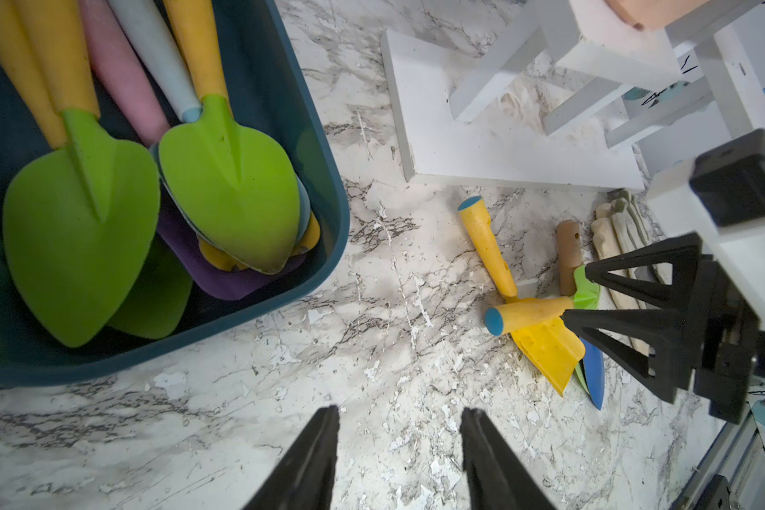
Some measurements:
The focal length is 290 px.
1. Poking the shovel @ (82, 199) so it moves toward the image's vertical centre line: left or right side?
Left.
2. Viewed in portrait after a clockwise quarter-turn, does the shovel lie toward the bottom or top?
Top.
